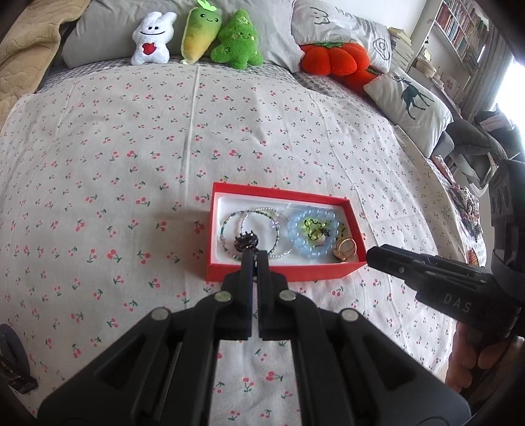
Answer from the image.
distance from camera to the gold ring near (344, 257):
210 mm
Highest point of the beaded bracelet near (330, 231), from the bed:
36 mm
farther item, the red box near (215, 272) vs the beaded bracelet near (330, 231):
The beaded bracelet
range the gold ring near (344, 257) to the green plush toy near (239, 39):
581 mm
